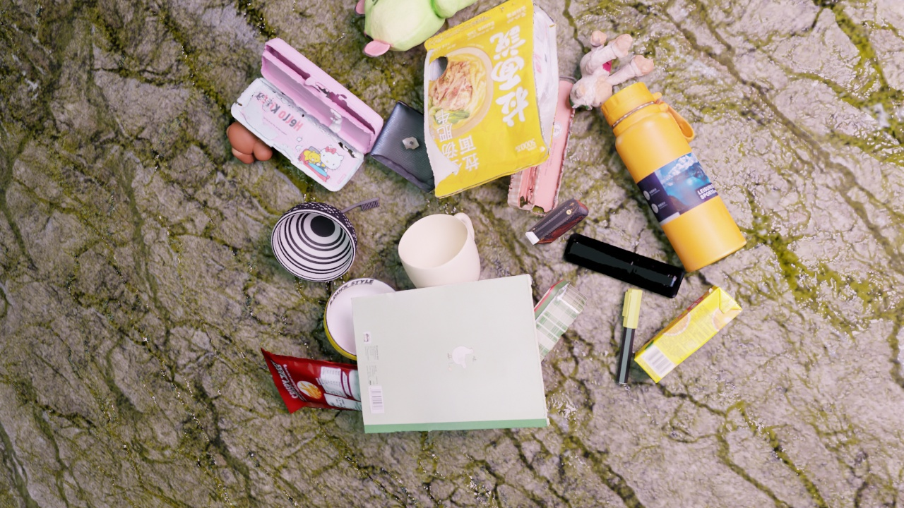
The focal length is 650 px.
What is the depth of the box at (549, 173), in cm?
85.0
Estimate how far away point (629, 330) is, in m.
0.83
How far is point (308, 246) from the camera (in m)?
0.91
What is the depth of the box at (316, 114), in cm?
93.6
